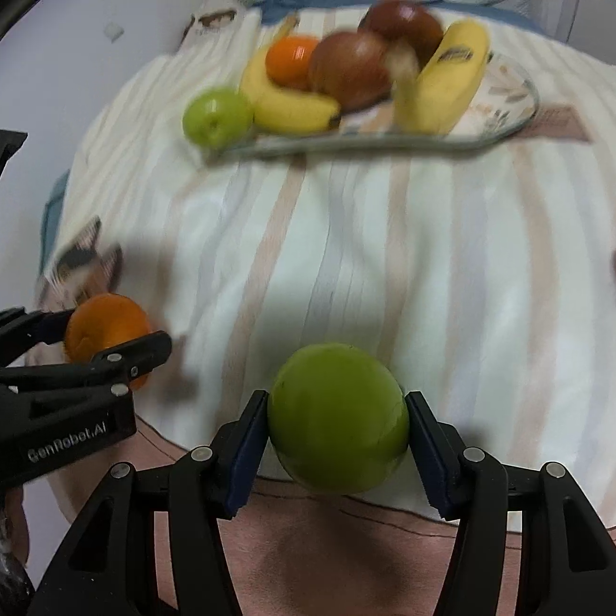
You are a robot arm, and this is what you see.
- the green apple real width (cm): 5.0
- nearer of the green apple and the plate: green apple
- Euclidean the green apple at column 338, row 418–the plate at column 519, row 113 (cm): 20.4
